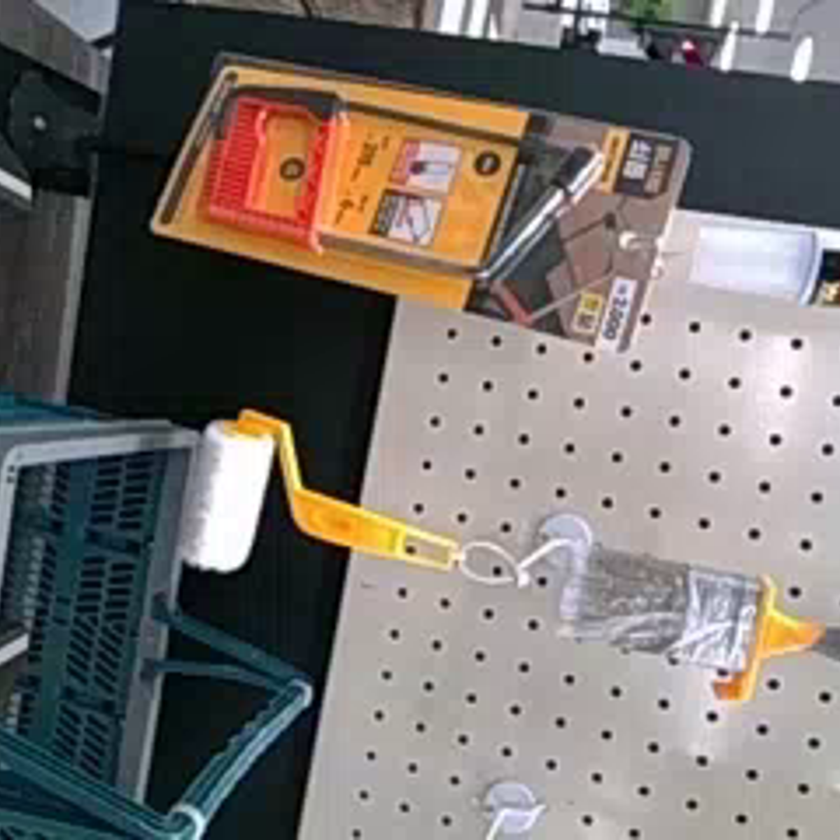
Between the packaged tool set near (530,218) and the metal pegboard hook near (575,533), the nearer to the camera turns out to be the packaged tool set.
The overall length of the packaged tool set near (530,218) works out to 27.5 cm.
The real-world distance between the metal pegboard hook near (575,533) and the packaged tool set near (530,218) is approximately 20.1 cm.
